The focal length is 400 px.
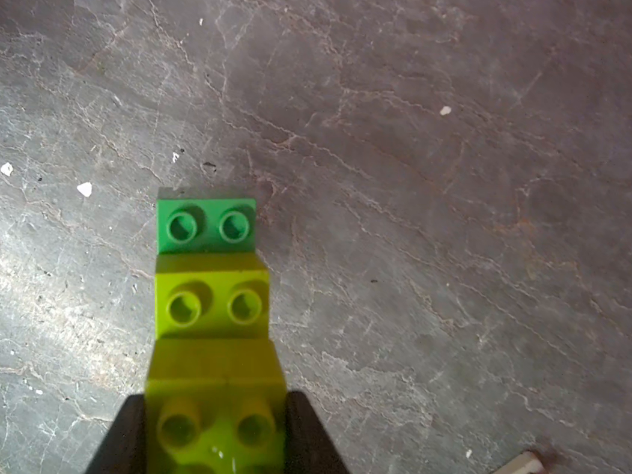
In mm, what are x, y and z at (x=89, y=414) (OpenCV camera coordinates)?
(-150, 111, 252)

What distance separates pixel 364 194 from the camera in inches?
11.37

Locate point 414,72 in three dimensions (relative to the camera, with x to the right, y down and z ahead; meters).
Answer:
(0.061, -0.102, 0.284)

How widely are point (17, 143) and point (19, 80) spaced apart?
36 millimetres

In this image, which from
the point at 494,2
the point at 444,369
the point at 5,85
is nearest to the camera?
the point at 5,85

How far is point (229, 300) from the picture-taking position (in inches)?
4.01

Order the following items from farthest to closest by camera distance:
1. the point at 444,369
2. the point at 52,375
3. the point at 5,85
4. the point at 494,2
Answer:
the point at 444,369, the point at 494,2, the point at 52,375, the point at 5,85

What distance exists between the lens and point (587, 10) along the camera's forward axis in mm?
317

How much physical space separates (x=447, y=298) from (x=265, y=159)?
0.527 ft

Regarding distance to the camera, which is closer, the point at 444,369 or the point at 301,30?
the point at 301,30

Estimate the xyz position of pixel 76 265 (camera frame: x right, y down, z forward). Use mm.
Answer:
(-151, 18, 232)

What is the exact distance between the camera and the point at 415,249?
1.014 feet

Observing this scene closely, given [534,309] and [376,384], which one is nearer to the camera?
[376,384]

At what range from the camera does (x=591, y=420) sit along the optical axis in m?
0.384

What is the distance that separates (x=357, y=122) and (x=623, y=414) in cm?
29.6

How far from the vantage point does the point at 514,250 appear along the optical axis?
0.335 metres

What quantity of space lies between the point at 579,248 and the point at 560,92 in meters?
0.105

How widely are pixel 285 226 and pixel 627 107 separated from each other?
254mm

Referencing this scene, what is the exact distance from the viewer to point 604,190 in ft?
1.146

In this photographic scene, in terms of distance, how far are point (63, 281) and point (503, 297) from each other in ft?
0.999

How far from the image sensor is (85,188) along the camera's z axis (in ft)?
0.737

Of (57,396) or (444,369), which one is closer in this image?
(57,396)

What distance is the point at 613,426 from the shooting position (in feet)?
1.285
